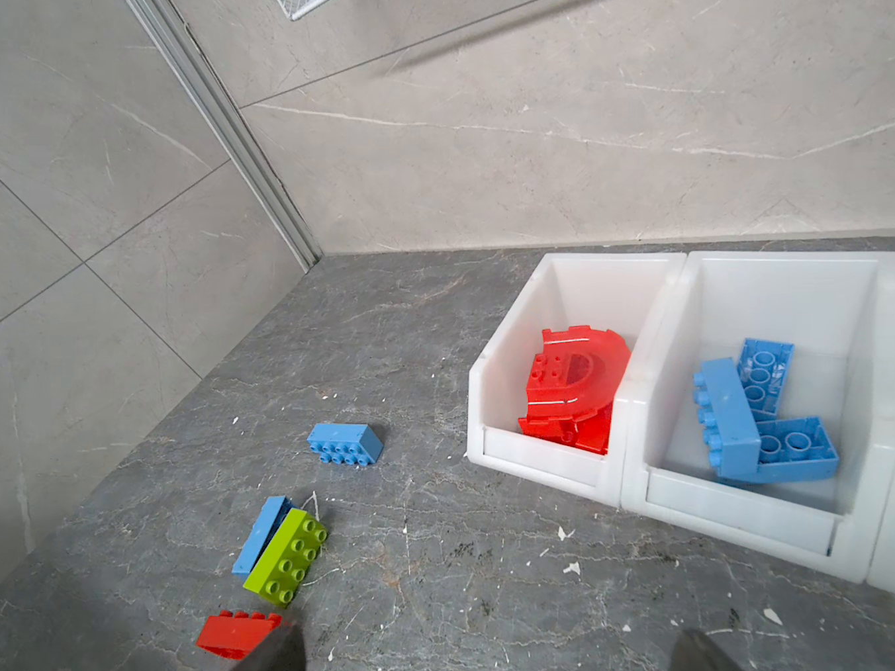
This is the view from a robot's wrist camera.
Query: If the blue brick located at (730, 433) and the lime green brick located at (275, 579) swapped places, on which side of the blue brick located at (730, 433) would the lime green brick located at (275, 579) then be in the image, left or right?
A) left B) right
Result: B
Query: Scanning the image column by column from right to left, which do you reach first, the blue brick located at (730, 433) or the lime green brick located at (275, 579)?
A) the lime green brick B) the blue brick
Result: B
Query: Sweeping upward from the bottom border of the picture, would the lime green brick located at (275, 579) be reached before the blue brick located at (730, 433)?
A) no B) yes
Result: B
